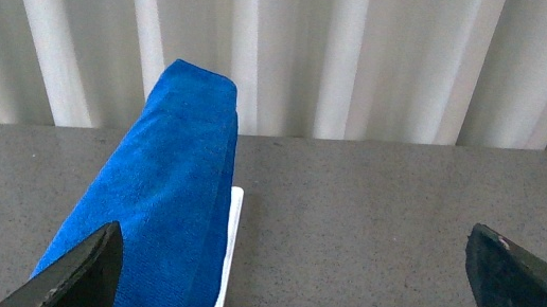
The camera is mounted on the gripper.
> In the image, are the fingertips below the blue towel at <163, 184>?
Yes.
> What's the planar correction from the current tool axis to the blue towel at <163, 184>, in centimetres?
You'd move 7.8 centimetres left and 12.1 centimetres down.
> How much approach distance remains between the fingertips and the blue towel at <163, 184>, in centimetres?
About 20.0 centimetres along the axis.
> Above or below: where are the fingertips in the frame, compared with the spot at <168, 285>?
The fingertips appear above the spot at <168, 285> in the frame.
